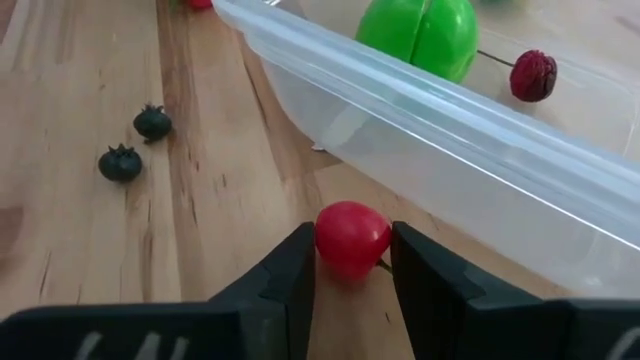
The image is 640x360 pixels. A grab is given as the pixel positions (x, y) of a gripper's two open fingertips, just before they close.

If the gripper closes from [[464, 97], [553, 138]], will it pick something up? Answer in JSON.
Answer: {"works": false, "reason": "misses"}

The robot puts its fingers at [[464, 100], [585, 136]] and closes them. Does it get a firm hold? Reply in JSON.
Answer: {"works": false, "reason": "misses"}

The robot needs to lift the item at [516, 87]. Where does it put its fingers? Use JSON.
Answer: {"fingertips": [[482, 74], [567, 110]]}

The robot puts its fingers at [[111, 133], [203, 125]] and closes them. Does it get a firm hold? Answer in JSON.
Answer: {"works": true}

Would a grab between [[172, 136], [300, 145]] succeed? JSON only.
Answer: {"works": false, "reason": "finger_hits_object"}

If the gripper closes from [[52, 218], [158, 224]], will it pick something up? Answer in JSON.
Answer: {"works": false, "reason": "misses"}

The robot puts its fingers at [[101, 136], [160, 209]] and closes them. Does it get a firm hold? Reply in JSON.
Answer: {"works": true}

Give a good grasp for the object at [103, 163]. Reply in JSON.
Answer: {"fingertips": [[63, 167], [191, 172]]}

